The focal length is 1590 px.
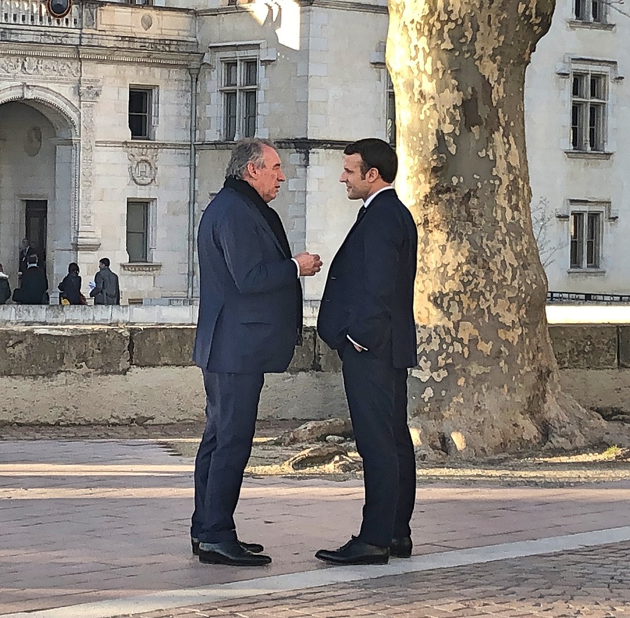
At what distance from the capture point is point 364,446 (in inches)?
298

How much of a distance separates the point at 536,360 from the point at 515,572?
511 cm

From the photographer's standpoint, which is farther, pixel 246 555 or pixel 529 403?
pixel 529 403

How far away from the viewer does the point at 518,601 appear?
6.72 meters

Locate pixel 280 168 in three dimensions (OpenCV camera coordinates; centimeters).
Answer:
(-17, -68, 770)

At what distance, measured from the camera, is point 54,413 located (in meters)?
13.3

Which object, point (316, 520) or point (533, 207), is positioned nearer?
point (316, 520)

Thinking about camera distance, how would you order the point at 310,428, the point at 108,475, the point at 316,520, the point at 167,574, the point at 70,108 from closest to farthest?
the point at 167,574 → the point at 316,520 → the point at 108,475 → the point at 310,428 → the point at 70,108

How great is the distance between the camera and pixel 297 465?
1109cm

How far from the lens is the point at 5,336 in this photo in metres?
13.1

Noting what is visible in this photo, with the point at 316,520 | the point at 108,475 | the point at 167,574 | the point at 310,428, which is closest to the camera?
the point at 167,574

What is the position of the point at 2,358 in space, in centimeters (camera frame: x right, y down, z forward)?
(-257, 41, 1305)

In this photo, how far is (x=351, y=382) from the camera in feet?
24.8

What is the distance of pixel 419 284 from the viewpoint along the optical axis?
12164 millimetres

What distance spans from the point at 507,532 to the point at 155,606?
2.60 meters

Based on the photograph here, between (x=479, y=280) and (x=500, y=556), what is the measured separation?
4597 millimetres

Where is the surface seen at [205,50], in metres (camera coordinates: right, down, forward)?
(-2.88, -6.81, 41.91)

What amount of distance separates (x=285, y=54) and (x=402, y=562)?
33.7 meters

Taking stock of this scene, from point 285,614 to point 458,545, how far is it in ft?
6.07

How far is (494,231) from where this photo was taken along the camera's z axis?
12211 millimetres

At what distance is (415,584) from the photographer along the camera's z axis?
7.10 meters

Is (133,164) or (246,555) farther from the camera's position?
(133,164)

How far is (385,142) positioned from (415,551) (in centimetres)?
204
